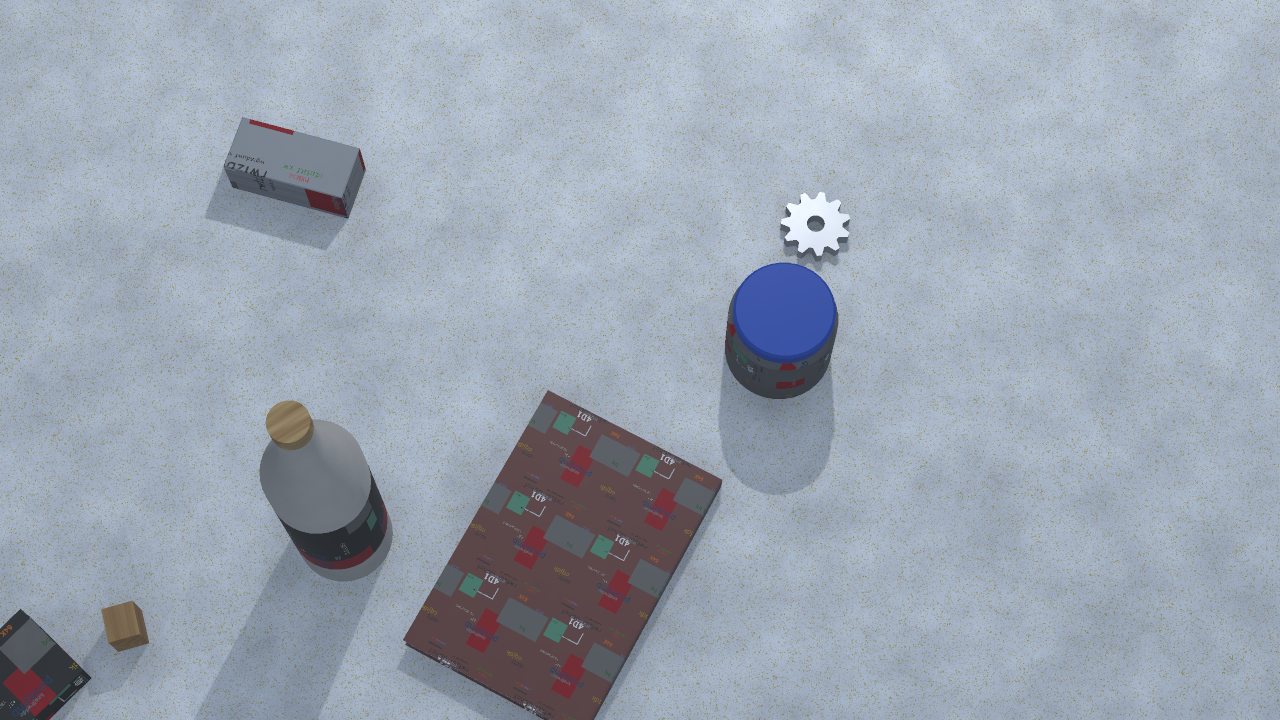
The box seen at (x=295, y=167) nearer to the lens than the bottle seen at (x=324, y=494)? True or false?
false
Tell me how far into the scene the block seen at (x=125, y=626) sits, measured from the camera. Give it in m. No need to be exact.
The distance between the lens and the block seen at (x=125, y=626) is 1.7 m.
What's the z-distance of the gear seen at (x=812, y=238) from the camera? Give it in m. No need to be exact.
The camera depth at the gear seen at (x=812, y=238) is 1.8 m.
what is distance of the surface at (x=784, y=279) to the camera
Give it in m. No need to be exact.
The z-distance from the camera to the surface at (x=784, y=279) is 1.7 m.
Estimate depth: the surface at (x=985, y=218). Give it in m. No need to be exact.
Seen from the camera, the surface at (x=985, y=218) lies at a depth of 1.9 m.
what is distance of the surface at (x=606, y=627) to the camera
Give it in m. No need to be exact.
Along the camera's viewing axis, the surface at (x=606, y=627) is 1.7 m out.
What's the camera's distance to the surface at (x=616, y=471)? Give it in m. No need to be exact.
From where the picture was taken, the surface at (x=616, y=471) is about 1.8 m away.
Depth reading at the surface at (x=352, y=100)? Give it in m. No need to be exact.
From where the picture was taken, the surface at (x=352, y=100) is about 1.9 m away.
